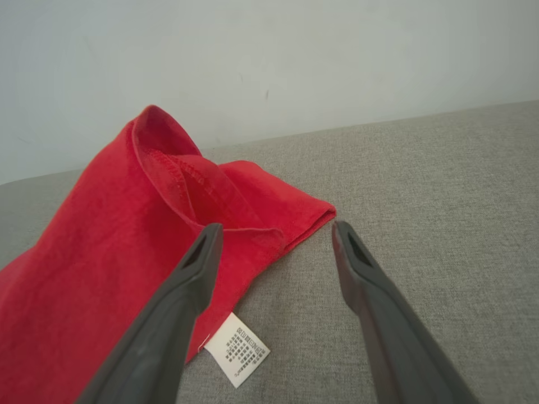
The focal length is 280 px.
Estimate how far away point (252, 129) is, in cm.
48.5
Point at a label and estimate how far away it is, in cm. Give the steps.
Location: (237, 349)
Opposite edges: (216, 332), (254, 370)
Apparent size = √((254 − 216)² + (370 − 332)²) = 54 px
True size ≈ 3.0 cm
Depth = focal length × true size ÷ apparent size = 280 × 3.0 ÷ 54 = 15.6 cm
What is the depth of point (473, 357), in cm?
12.6
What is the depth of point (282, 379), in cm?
13.5
